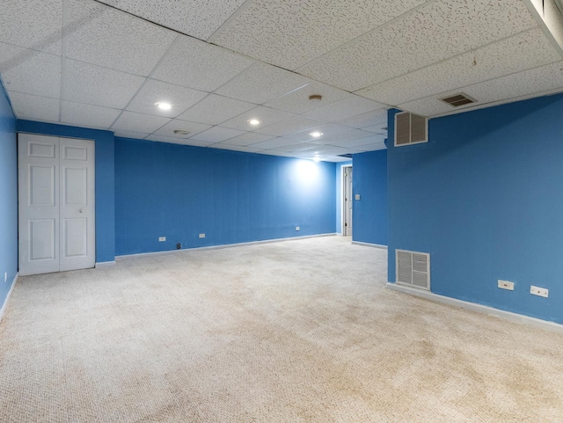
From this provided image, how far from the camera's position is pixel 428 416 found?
171cm

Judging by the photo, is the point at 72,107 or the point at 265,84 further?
the point at 72,107

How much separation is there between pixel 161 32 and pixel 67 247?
4483 mm

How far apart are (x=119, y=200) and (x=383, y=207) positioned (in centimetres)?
606

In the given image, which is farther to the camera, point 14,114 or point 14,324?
point 14,114

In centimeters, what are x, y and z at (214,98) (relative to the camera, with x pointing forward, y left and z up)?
(351, 79, 133)

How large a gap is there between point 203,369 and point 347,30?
8.37 feet

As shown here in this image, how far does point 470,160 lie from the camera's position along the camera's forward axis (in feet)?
11.3

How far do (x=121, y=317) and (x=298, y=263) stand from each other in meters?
3.31

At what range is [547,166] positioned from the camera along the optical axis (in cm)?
294

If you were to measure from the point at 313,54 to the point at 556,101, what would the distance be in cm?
244

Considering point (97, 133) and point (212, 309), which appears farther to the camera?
point (97, 133)

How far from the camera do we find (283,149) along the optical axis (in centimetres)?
718

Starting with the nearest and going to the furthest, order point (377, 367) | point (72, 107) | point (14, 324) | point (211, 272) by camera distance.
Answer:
1. point (377, 367)
2. point (14, 324)
3. point (72, 107)
4. point (211, 272)

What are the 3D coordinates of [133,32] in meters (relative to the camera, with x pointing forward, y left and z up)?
(2.12, 1.04, 1.26)

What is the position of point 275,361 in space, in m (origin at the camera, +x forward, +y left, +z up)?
(2.29, 0.04, -1.15)

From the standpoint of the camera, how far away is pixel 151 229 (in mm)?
6414

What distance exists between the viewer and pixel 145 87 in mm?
3191

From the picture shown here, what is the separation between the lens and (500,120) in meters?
3.20

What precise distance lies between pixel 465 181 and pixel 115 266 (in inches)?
221

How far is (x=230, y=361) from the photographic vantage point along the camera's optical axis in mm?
2299

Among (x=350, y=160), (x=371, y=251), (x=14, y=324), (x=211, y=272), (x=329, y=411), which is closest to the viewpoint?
(x=329, y=411)

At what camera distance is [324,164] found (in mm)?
9492
